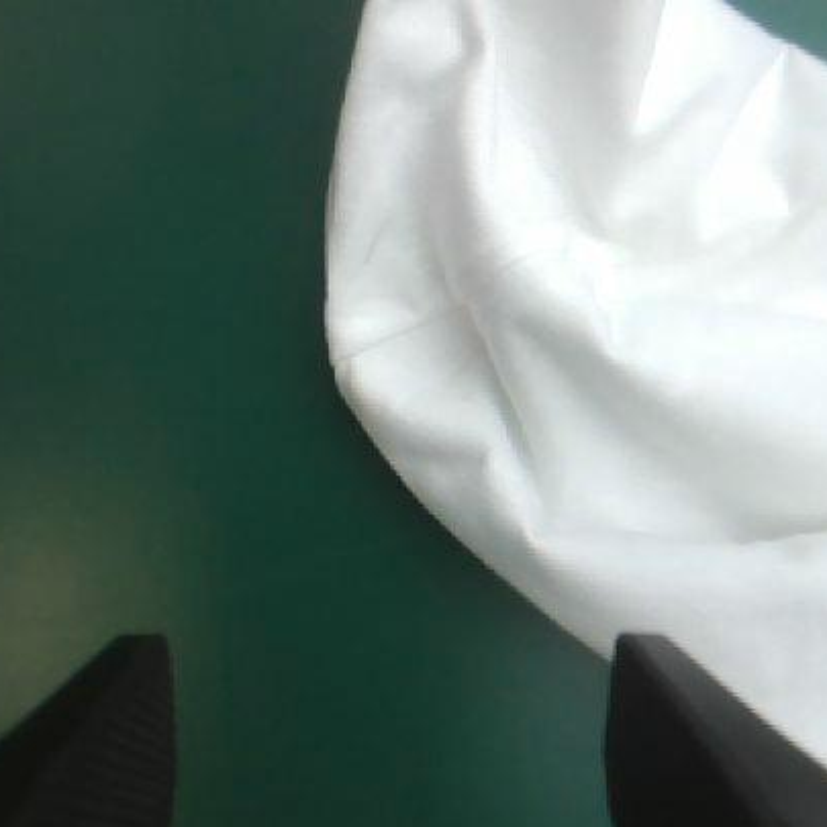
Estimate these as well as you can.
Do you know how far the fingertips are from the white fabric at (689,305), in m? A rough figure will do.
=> It's 0.14 meters.
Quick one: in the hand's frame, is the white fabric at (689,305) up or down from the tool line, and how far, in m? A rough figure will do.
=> Move the gripper 0.02 meters up.
